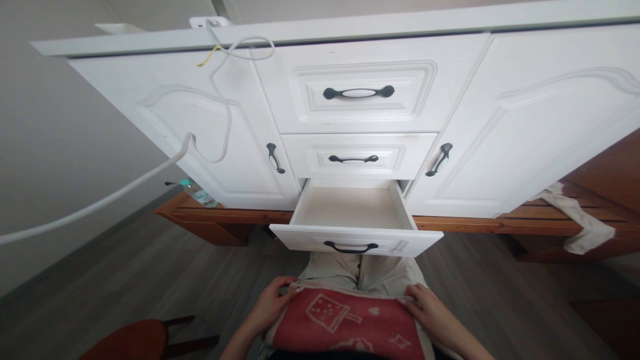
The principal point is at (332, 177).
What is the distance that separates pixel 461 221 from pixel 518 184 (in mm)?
291

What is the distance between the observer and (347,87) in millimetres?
305

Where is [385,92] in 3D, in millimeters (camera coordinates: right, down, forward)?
(100, -215, 296)

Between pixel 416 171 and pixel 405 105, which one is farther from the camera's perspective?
pixel 416 171

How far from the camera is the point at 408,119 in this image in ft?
1.15

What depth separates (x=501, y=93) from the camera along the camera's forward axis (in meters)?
0.30

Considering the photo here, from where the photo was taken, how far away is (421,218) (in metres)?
0.68

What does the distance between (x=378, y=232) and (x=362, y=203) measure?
25.3 cm

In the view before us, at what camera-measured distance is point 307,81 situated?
1.000 ft

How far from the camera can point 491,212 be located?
64.5 centimetres

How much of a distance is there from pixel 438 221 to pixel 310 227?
0.61 meters

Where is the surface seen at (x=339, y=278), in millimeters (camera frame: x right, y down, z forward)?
(18, 372, 428)

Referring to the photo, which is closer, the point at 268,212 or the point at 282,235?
the point at 282,235

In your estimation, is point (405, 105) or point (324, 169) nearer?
point (405, 105)

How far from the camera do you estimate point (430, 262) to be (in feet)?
3.09

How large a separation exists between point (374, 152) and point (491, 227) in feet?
2.42

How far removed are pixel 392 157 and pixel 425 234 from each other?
0.878ft

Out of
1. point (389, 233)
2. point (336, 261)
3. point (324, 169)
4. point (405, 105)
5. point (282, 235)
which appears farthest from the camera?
point (324, 169)

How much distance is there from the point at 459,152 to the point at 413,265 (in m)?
0.47

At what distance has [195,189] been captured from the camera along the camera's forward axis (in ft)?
2.50

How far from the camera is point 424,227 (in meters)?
0.68

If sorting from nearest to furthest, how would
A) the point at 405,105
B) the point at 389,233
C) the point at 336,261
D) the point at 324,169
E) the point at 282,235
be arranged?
the point at 405,105 → the point at 389,233 → the point at 282,235 → the point at 336,261 → the point at 324,169

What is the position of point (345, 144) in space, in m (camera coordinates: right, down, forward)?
(0.034, -0.120, 0.418)
